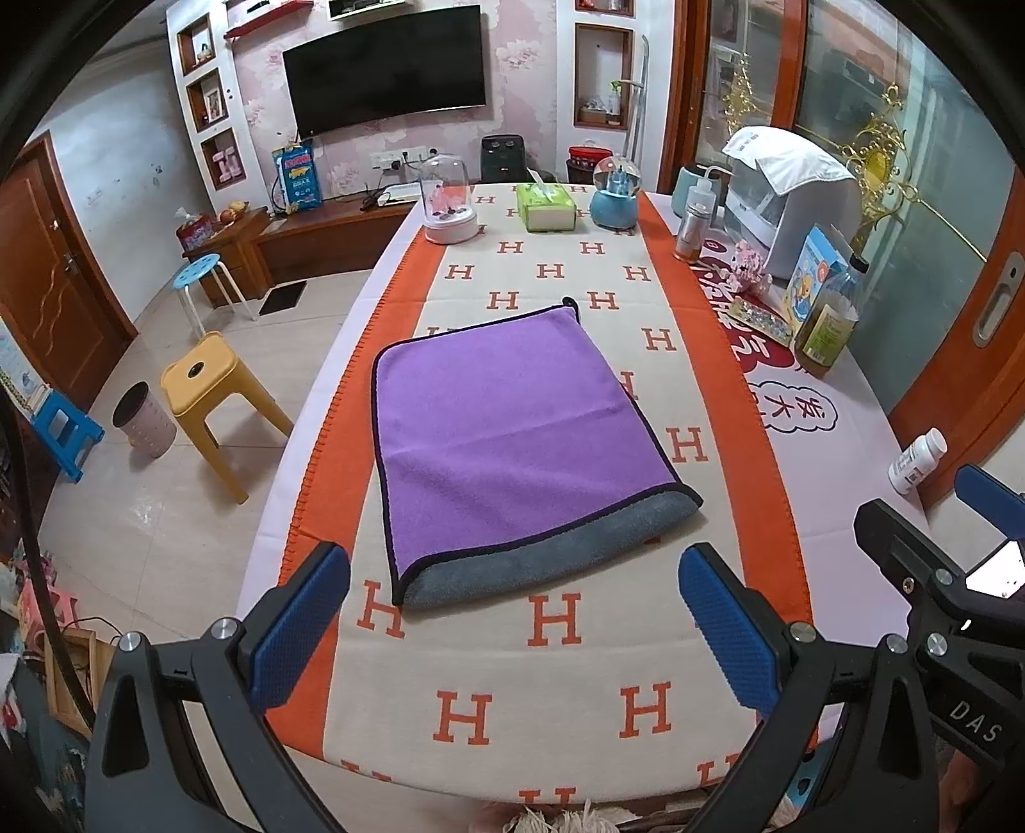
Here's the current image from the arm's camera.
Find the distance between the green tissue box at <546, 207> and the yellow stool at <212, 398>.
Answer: Straight line: 108.1 cm.
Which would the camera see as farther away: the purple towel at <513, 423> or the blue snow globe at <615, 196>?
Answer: It's the blue snow globe.
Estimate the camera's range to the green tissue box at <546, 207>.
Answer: That's 65.7 cm.
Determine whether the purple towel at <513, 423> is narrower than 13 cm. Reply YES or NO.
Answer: NO
